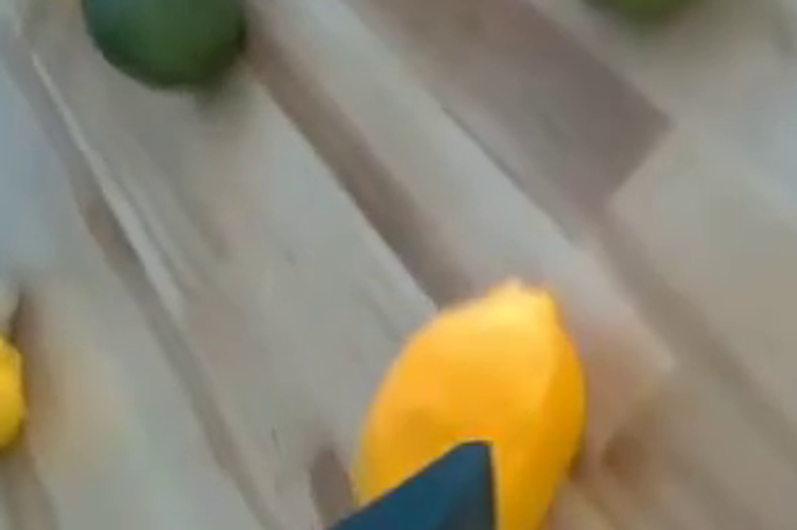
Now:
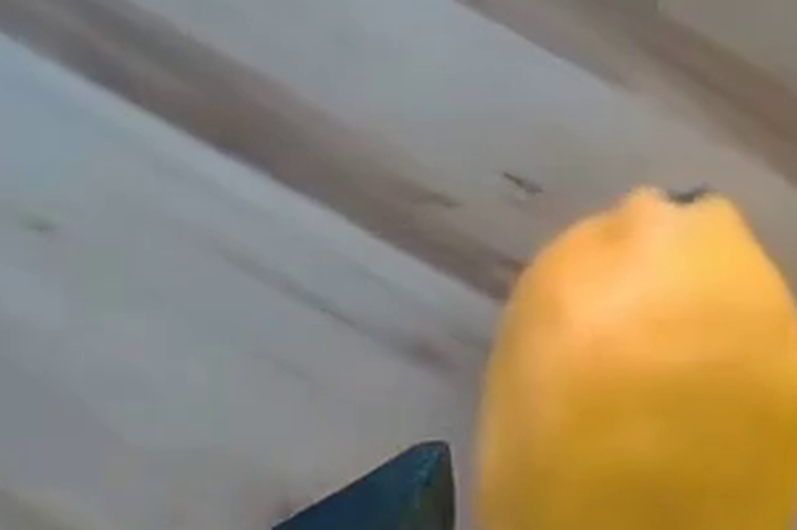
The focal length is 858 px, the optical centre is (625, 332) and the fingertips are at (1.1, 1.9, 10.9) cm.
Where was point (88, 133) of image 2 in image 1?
[330, 214]
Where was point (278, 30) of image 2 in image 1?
[428, 179]
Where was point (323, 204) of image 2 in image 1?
[413, 278]
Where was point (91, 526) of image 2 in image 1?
[239, 434]
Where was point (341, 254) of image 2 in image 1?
[412, 309]
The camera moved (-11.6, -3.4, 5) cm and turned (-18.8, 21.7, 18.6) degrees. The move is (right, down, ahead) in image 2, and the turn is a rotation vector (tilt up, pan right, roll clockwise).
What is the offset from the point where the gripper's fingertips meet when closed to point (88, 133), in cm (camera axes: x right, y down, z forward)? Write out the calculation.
Same point in image 1: (330, 214)
Lens distortion: small
Corrected for the turn = (330, 214) rotated by (18.8, -21.7, -18.6) degrees = (-259, 39)
Disparity in x = -259 − 88 = -347 px
Pixels from centre = -259 − 625 = -884 px
Depth = (focal length × move right − pixels from centre × move ahead) / disparity = (858 × (-11.6) − (-884) × 5) / (-347) = (-9952.8 − (-4420)) / (-347) = -5532.8 / (-347) = 15.9 cm
Right of the camera = (x − centre x) × depth / focal length = (88 − 625) × 15.9 / 858 = -10.0 cm
Down from the camera = (y − centre y) × depth / focal length = (133 − 332) × 15.9 / 858 = -3.7 cm
Offset = (right, down, depth) − fingertips = (-10.0, -3.7, 15.9) − (1.1, 1.9, 10.9) = (-11.1, -5.6, 5.0) cm
Between the fingers? no
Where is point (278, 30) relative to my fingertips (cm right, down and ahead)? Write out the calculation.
Same point in image 1: (428, 179)
Lens distortion: small
Corrected for the turn = (428, 179) rotated by (18.8, -21.7, -18.6) degrees = (-131, -44)
Disparity in x = -131 − 278 = -409 px
Pixels from centre = -131 − 625 = -756 px
Depth = (focal length × move right − pixels from centre × move ahead) / disparity = (858 × (-11.6) − (-756) × 5) / (-409) = (-9952.8 − (-3780)) / (-409) = -6172.8 / (-409) = 15.1 cm
Right of the camera = (x − centre x) × depth / focal length = (278 − 625) × 15.1 / 858 = -6.1 cm
Down from the camera = (y − centre y) × depth / focal length = (30 − 332) × 15.1 / 858 = -5.3 cm
Offset = (right, down, depth) − fingertips = (-6.1, -5.3, 15.1) − (1.1, 1.9, 10.9) = (-7.2, -7.2, 4.2) cm
Between the fingers? no
